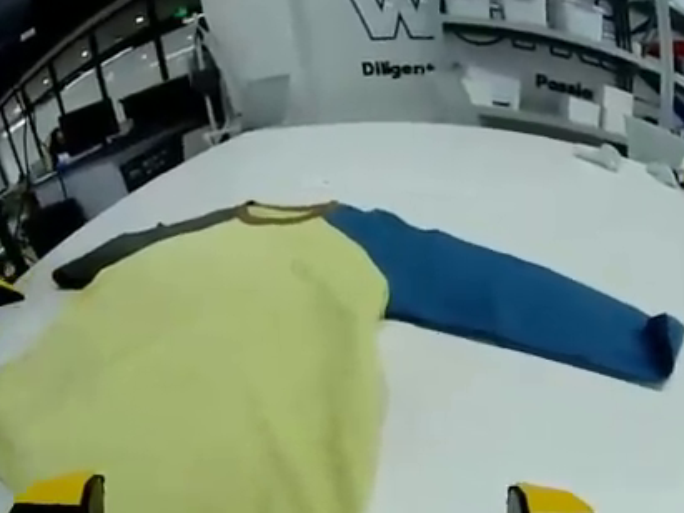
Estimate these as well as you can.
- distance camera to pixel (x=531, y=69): 6.8 feet
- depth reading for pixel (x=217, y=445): 0.6 feet
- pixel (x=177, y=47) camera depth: 9.6 feet
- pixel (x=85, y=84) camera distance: 10.6 feet
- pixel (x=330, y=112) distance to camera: 8.6 feet
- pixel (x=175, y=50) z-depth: 9.7 feet
